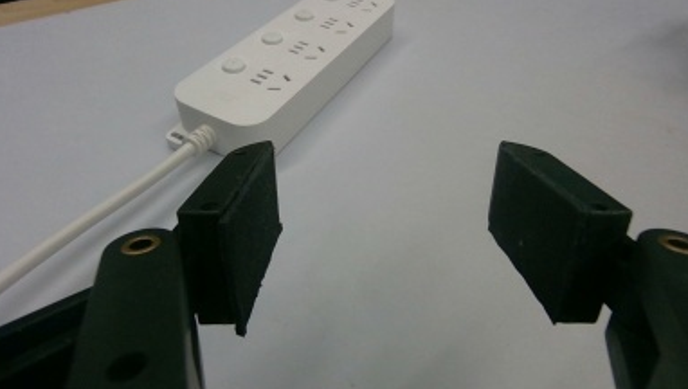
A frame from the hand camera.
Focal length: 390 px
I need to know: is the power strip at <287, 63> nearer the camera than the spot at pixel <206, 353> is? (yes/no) no
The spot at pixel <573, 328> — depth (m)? 0.177
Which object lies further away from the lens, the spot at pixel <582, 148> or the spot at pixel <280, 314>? spot at pixel <582, 148>
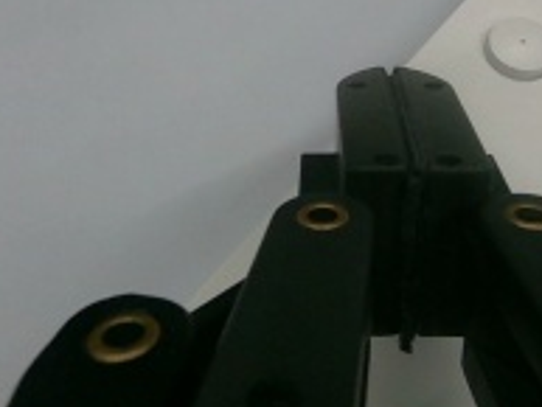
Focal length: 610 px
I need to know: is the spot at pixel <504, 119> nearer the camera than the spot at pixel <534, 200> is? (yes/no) no
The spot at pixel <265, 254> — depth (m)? 0.070
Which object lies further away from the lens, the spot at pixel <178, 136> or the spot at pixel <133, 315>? spot at pixel <178, 136>
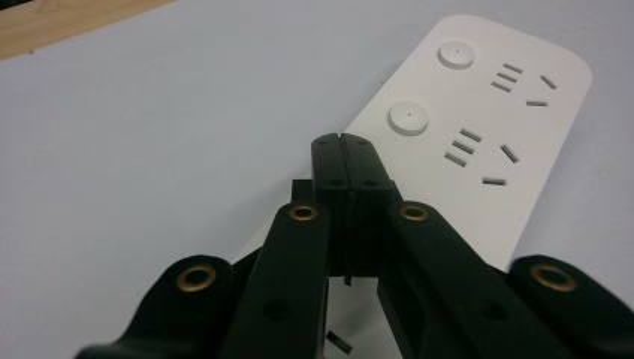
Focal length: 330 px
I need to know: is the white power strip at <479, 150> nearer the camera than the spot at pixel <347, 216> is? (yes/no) no
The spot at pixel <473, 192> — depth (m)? 0.107
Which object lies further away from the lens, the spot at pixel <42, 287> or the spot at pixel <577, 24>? spot at pixel <577, 24>
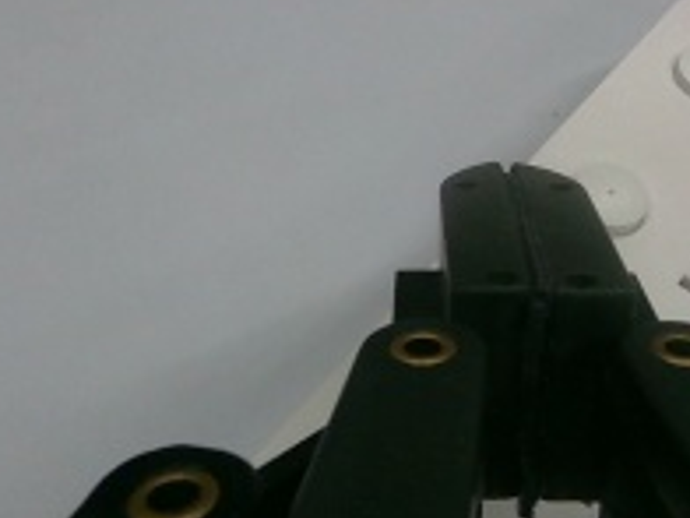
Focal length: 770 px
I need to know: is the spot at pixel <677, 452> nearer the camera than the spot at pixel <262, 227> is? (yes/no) yes
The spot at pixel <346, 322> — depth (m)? 0.160
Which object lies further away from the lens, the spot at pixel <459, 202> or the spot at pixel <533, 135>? spot at pixel <533, 135>
